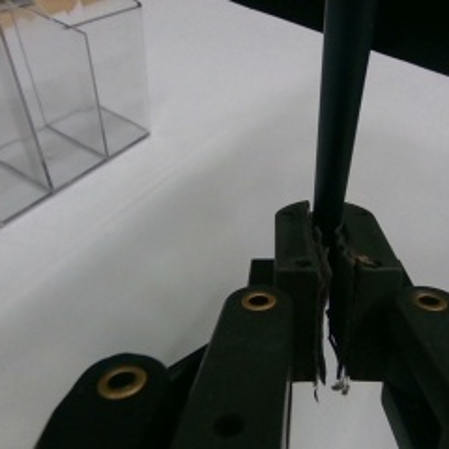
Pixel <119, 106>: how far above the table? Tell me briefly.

Pixel <119, 106> is 0.033m above the table.

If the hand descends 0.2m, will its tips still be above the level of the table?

No.

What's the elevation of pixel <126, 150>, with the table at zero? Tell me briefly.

Relative to the table, the height of pixel <126, 150> is 0.000m.

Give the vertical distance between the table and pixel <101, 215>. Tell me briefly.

Relative to the table, the height of pixel <101, 215> is 0.000m.

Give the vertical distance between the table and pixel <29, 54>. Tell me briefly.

Measured up from the table, pixel <29, 54> is at 0.080m.

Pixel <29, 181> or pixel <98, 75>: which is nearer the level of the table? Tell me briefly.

Of pixel <29, 181> and pixel <98, 75>, pixel <29, 181> is lower.

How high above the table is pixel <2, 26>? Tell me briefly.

Measured up from the table, pixel <2, 26> is at 0.094m.

